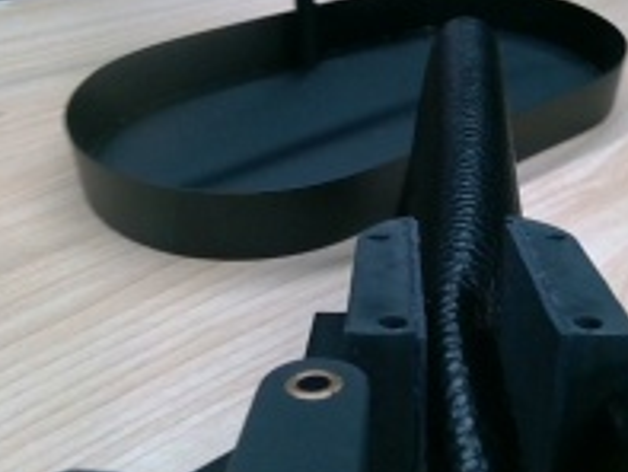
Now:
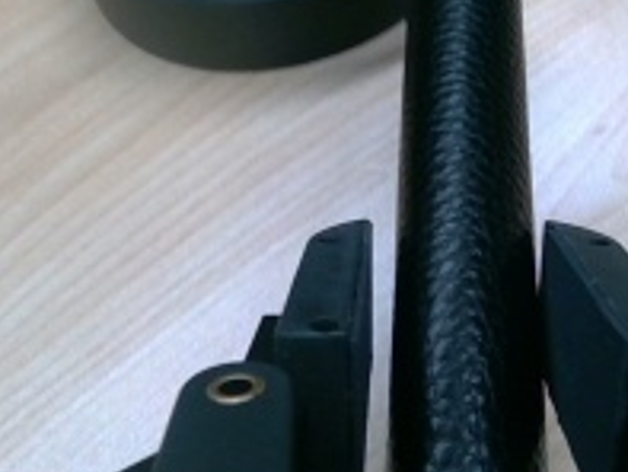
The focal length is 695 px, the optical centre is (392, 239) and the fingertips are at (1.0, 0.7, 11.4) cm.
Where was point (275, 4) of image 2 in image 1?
[259, 198]
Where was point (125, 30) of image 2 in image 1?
[106, 215]
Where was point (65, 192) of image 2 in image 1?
[9, 344]
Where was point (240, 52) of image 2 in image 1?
[213, 237]
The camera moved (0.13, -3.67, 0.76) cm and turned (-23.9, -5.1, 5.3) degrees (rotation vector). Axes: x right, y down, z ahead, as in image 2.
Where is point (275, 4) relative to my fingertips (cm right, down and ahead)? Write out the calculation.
Same point in image 1: (259, 198)
Lens distortion: small
Corrected for the turn = (259, 198) rotated by (23.9, 5.1, -5.3) degrees = (293, -104)
Shift in y = -104 - 4 = -108 px
Pixels from centre = -104 - 239 = -343 px
Depth = (focal length * move down - pixels from centre * move ahead) / shift = (695 * (-3.67) - (-343) * 0.76) / (-108) = (-2550.65 - (-260.68)) / (-108) = -2289.97 / (-108) = 21.2 cm
Right of the camera = (x - centre x) * depth / focal length = (275 - 392) * 21.2 / 695 = -3.6 cm
Down from the camera = (y - centre y) * depth / focal length = (4 - 239) * 21.2 / 695 = -7.2 cm
Offset = (right, down, depth) - fingertips = (-3.6, -7.2, 21.2) - (1.0, 0.7, 11.4) = (-4.6, -7.9, 9.8) cm
Would closing now pinch that exact spot? no
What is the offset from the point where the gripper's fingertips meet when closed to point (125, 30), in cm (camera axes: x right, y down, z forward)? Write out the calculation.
Same point in image 1: (106, 215)
Lens distortion: small
Corrected for the turn = (106, 215) rotated by (23.9, 5.1, -5.3) degrees = (137, -64)
Shift in y = -64 - 30 = -94 px
Pixels from centre = -64 - 239 = -303 px
Depth = (focal length * move down - pixels from centre * move ahead) / shift = (695 * (-3.67) - (-303) * 0.76) / (-94) = (-2550.65 - (-230.28)) / (-94) = -2320.37 / (-94) = 24.7 cm
Right of the camera = (x - centre x) * depth / focal length = (125 - 392) * 24.7 / 695 = -9.5 cm
Down from the camera = (y - centre y) * depth / focal length = (30 - 239) * 24.7 / 695 = -7.4 cm
Offset = (right, down, depth) - fingertips = (-9.5, -7.4, 24.7) - (1.0, 0.7, 11.4) = (-10.5, -8.1, 13.3) cm
Would closing now pinch that exact spot? no
